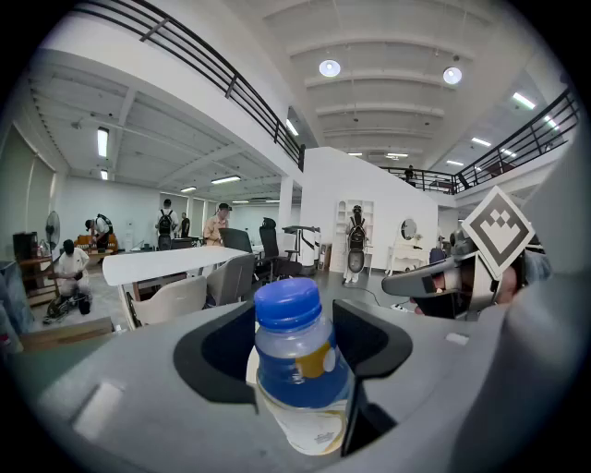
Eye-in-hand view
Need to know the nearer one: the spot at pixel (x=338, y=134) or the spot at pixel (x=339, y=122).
the spot at pixel (x=339, y=122)
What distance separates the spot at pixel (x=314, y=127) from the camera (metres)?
5.00 m
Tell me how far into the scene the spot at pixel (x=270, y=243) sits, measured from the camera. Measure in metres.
2.19 m
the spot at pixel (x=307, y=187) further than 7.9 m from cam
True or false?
false
